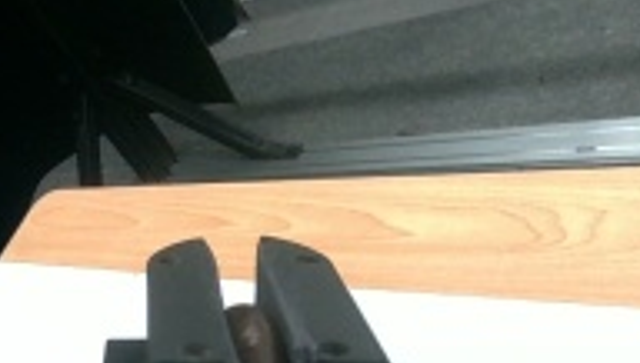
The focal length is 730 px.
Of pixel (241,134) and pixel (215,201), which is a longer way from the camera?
Pixel (241,134).
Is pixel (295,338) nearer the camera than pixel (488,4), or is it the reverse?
Pixel (295,338).
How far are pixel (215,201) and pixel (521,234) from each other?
About 22.3 centimeters.
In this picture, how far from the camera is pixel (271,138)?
About 168.6 centimeters.
